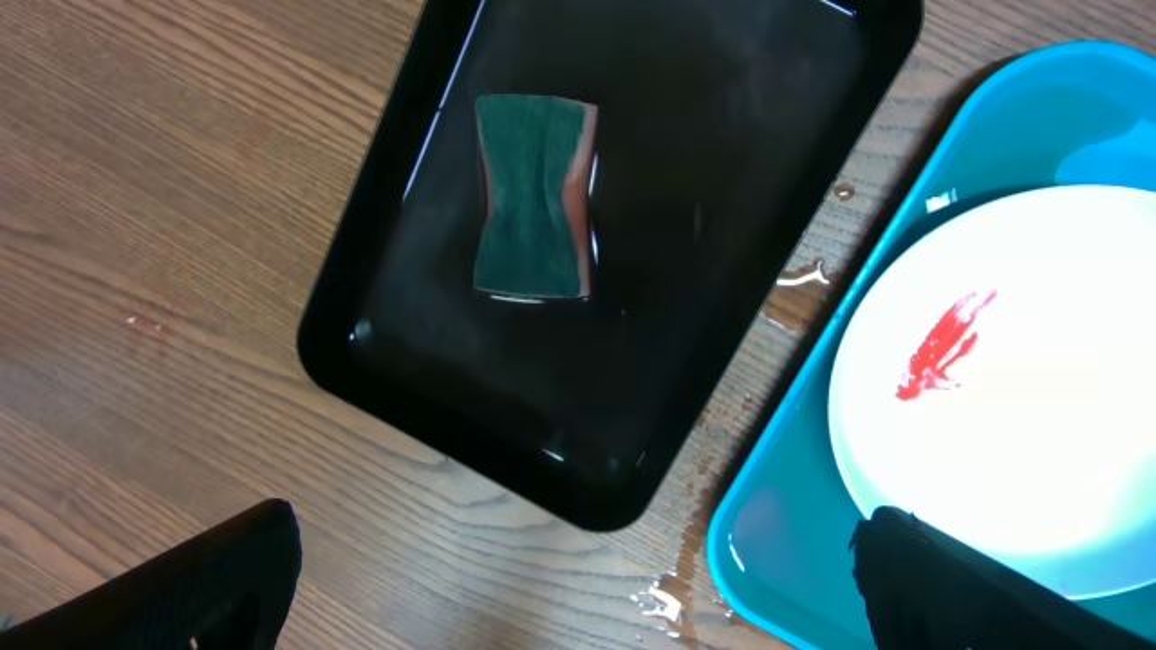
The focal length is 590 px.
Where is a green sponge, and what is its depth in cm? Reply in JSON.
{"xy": [535, 129], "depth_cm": 26.0}
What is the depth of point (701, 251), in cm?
28.4
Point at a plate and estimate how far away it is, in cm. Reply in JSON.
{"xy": [994, 405], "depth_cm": 27.4}
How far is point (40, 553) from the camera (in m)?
0.378
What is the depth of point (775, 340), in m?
0.289
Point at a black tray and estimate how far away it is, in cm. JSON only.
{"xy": [555, 389], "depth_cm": 30.6}
